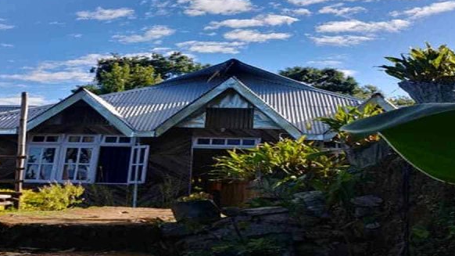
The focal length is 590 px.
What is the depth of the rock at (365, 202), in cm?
519.1
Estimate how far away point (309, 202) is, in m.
5.523
